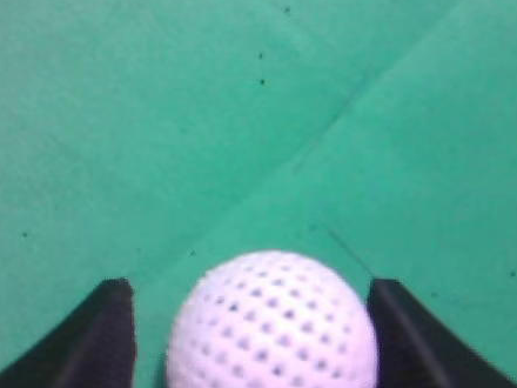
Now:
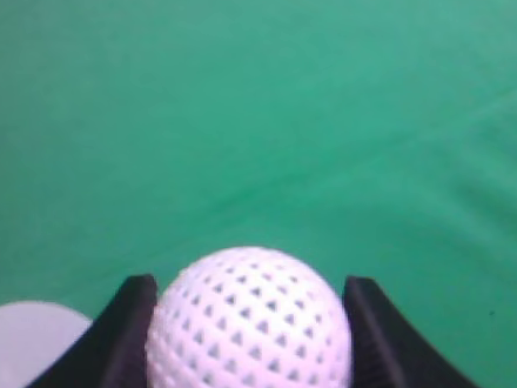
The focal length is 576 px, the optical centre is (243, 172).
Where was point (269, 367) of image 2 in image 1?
moved
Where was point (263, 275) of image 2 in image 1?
moved
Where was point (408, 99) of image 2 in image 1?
out of view
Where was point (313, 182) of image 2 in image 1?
out of view
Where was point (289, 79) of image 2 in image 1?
out of view
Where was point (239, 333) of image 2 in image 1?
moved
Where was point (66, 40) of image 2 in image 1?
out of view
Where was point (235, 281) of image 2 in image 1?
moved
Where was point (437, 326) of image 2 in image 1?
out of view
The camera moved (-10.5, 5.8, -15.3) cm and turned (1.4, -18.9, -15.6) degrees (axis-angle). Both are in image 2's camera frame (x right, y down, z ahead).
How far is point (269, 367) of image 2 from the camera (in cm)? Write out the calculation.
In image 1: it moved, so can't triangulate
Depth by eye ≈ 9.3 cm
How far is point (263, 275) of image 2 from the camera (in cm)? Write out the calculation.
In image 1: it moved, so can't triangulate
Depth by eye ≈ 10.0 cm
